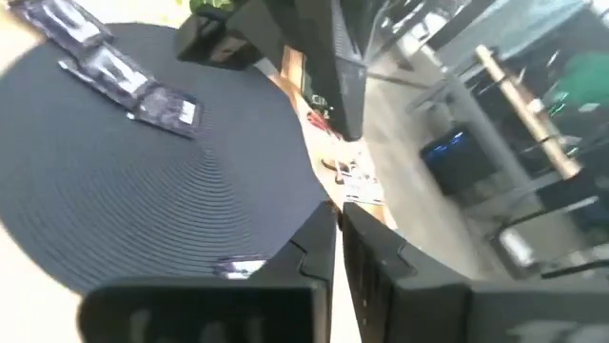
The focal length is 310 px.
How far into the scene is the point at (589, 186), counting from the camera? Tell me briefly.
About 2.13 metres from the camera.
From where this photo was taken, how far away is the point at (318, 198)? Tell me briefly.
Looks like 0.46 metres.
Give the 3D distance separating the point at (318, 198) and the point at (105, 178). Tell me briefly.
0.27 metres
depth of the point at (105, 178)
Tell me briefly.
0.28 metres or so.
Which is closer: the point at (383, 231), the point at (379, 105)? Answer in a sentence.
The point at (383, 231) is the nearer one.
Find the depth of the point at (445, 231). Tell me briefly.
Roughly 2.25 metres from the viewpoint.
